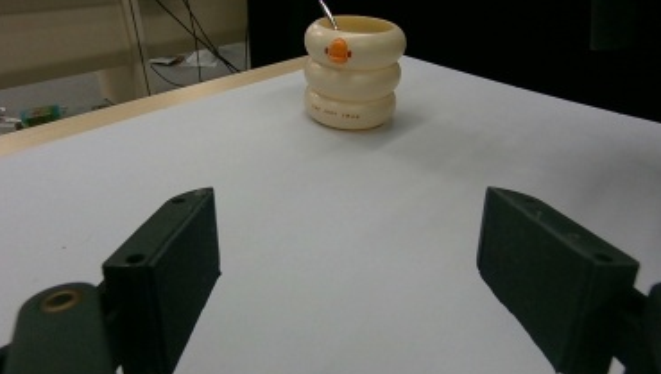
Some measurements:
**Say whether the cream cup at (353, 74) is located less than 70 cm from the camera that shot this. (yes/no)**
yes

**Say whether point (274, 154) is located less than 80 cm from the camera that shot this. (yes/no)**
yes

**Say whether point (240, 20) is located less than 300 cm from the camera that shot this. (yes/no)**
yes

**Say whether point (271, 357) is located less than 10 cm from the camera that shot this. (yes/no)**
no

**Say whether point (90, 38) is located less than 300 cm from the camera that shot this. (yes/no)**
yes

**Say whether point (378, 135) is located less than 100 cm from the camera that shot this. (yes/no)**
yes

